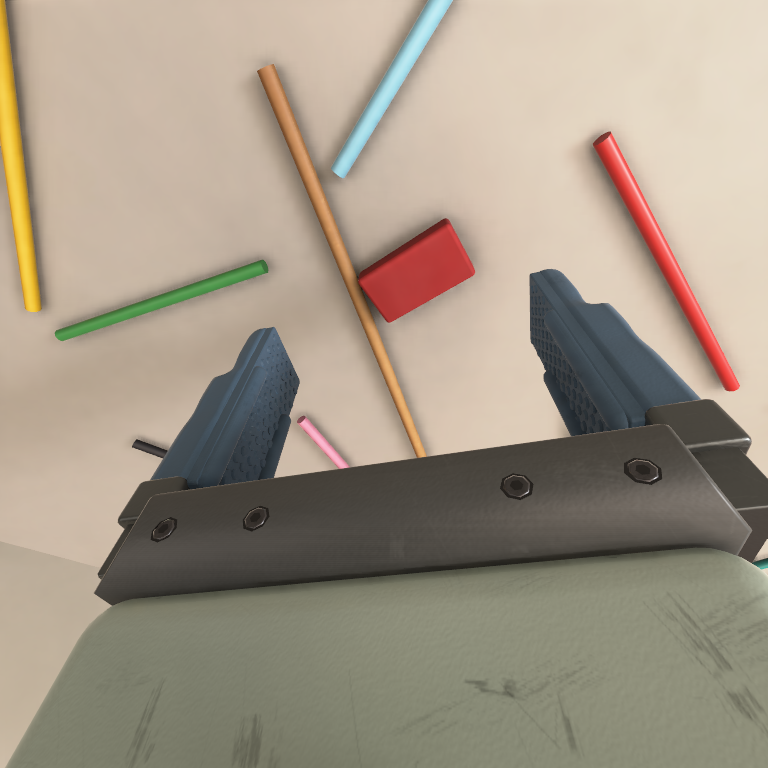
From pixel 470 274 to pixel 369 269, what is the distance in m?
0.05

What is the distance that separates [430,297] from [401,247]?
0.03m

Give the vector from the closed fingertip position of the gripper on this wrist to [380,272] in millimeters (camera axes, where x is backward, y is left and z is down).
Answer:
(-32, 9, -33)

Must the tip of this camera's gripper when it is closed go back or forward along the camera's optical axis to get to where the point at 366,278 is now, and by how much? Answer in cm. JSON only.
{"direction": "forward", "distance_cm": 3.4}

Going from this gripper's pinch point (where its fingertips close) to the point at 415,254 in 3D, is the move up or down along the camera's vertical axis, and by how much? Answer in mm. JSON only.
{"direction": "up", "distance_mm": 39}

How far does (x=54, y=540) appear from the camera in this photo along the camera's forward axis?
36.2cm

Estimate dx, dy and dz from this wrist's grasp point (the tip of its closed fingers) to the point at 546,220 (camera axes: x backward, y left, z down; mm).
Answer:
(-27, -67, -55)

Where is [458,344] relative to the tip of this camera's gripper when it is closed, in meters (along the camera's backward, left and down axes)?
(-0.069, -0.035, -0.002)

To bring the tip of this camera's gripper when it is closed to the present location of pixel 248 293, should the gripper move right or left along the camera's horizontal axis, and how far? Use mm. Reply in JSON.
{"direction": "left", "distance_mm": 78}

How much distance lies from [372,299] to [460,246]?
48mm

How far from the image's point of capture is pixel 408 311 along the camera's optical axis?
19.6 centimetres

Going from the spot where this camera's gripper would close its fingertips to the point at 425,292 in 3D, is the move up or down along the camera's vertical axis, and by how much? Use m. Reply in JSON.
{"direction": "up", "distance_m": 0.024}

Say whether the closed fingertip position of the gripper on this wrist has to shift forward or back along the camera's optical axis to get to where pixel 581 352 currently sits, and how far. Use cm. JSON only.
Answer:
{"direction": "back", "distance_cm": 5.5}

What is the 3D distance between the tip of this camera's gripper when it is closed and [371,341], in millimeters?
63

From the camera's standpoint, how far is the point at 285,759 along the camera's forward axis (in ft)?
0.13

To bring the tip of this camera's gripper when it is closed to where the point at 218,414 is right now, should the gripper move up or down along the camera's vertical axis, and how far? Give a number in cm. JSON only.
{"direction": "down", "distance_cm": 2.9}

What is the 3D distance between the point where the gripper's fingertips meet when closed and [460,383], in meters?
0.10

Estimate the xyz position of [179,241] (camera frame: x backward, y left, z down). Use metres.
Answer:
(-0.190, 0.099, -0.069)

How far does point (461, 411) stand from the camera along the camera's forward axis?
0.25 meters

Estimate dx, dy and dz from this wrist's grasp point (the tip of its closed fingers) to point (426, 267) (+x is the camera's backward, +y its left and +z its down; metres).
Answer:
(-0.030, -0.012, -0.034)
